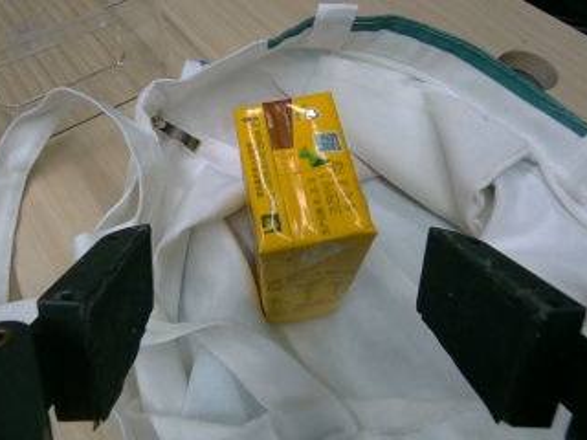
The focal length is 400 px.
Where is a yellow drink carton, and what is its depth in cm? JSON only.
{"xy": [305, 213], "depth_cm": 13.5}
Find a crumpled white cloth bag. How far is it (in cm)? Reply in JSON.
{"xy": [446, 184], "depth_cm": 23.2}
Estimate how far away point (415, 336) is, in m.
0.219
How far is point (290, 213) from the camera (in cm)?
13.5
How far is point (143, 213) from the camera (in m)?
0.197
